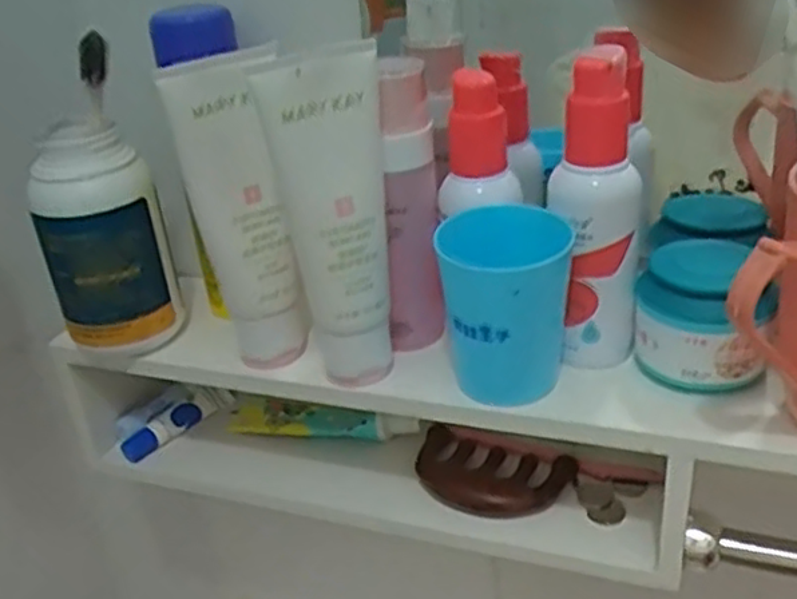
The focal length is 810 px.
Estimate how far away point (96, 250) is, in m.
0.42
